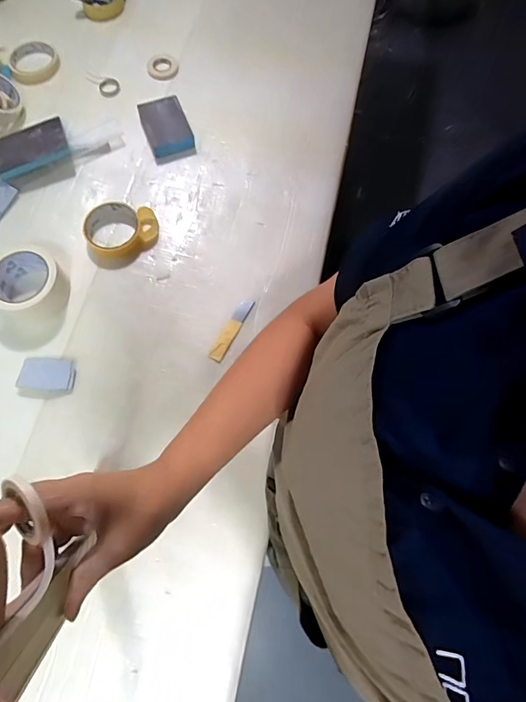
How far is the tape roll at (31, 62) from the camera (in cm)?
76.6
